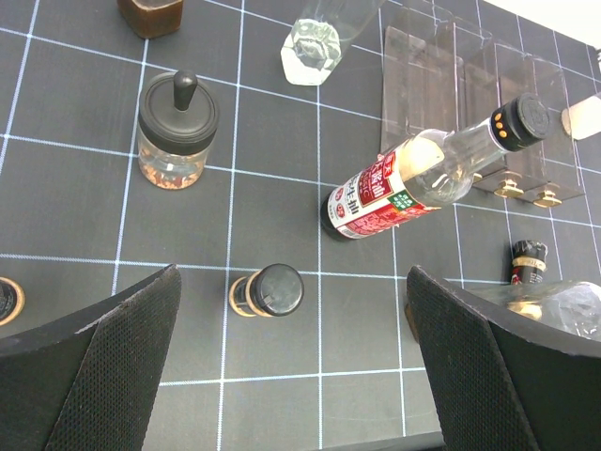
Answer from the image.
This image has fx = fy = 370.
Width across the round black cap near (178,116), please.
5.9 cm.

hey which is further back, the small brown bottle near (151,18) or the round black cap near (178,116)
The small brown bottle.

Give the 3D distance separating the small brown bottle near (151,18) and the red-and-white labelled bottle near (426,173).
31.8 cm.

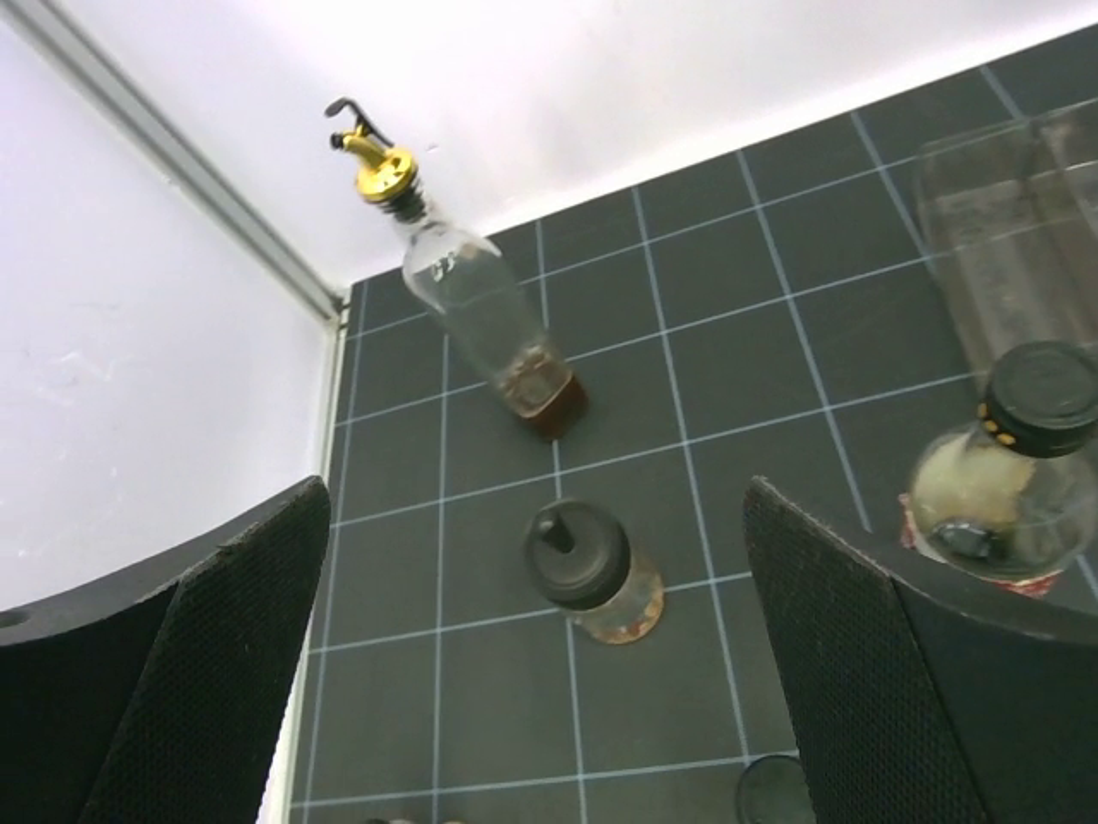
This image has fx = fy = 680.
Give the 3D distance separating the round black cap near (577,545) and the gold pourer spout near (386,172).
22.8 cm.

